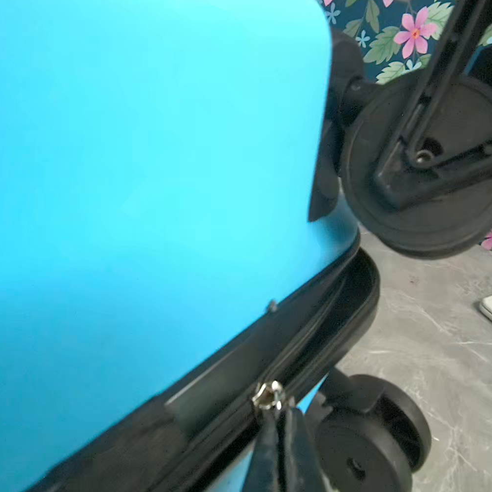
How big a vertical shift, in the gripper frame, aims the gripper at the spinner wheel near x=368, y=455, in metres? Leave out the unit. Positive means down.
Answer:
0.081
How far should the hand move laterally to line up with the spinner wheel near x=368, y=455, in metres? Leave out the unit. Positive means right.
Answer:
0.041
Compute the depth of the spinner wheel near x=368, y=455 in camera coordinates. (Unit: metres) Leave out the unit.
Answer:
0.169
